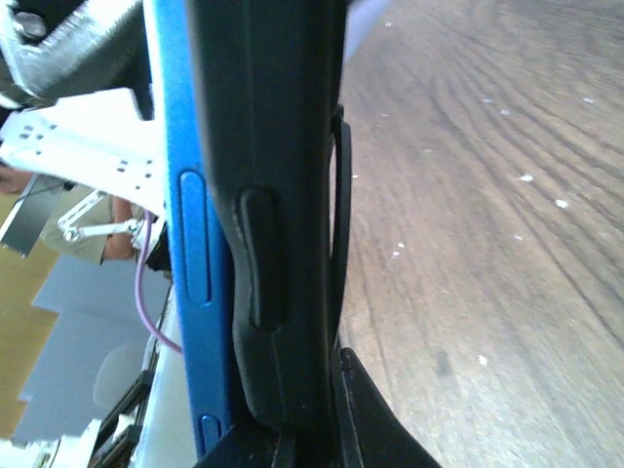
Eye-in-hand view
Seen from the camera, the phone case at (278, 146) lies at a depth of 4 cm.
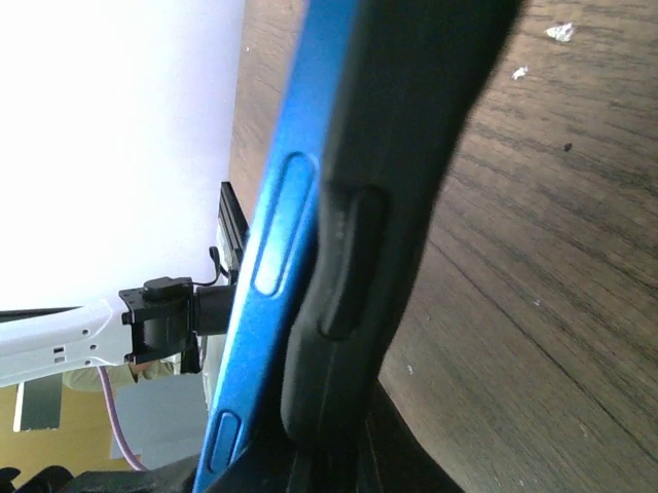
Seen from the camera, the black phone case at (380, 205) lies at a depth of 4 cm.
